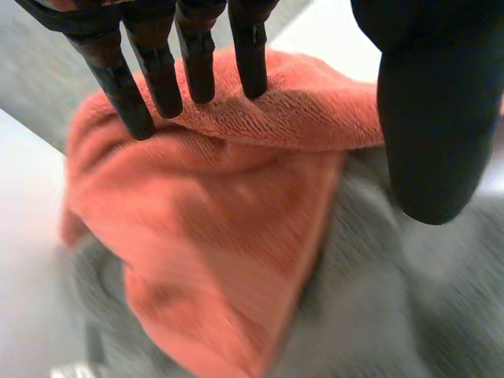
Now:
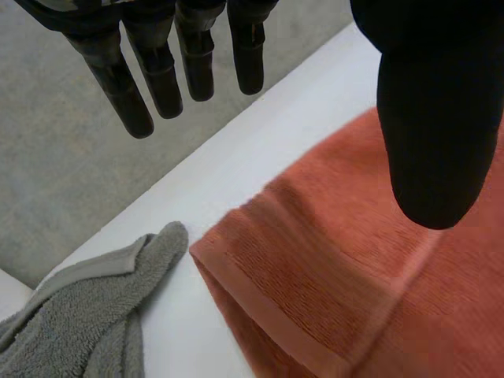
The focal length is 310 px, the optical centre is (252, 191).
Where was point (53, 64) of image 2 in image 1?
out of view
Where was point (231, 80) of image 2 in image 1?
out of view
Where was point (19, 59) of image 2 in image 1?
out of view
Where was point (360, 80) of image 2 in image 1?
out of view
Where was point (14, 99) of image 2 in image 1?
out of view
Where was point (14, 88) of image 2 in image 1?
out of view
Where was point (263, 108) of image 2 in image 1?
out of view
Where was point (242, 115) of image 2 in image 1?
out of view
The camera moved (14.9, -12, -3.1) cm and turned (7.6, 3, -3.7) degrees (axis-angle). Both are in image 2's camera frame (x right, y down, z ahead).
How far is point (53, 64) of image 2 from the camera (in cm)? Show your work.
Match in image 1: out of view, so can't triangulate
Depth ~ 53.2 cm
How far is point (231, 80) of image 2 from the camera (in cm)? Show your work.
Match in image 1: out of view, so can't triangulate
Depth ~ 66.9 cm
